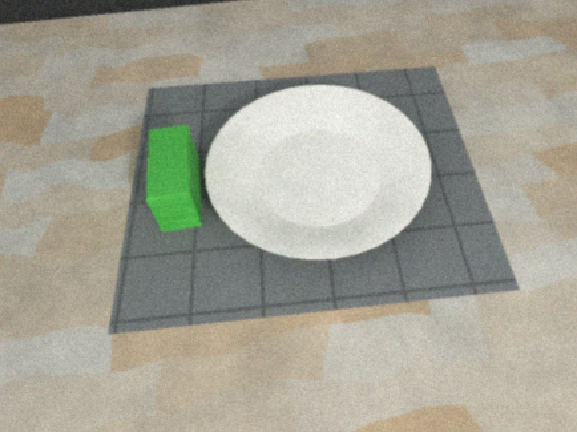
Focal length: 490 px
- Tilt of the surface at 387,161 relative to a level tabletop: 23 degrees
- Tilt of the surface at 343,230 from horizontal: 24 degrees
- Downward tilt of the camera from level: 56 degrees
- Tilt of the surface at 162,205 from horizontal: 90 degrees
